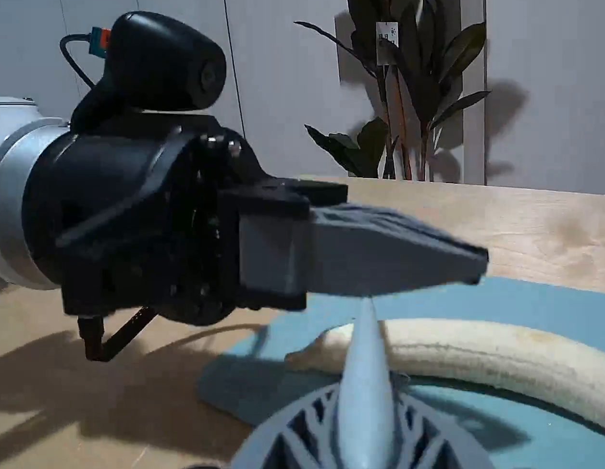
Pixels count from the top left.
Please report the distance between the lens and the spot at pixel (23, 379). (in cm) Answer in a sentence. In this image, the depth of the spot at pixel (23, 379) is roughly 28.1 cm.
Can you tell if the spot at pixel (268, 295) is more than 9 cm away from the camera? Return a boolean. true
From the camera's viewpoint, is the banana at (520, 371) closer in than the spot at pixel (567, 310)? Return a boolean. true
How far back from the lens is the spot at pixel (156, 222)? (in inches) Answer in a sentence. The camera is separated from the spot at pixel (156, 222) by 6.1 in.
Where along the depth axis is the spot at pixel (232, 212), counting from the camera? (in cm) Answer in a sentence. The spot at pixel (232, 212) appears at a camera distance of 16.2 cm.
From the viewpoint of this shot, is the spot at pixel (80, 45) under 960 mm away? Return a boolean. false
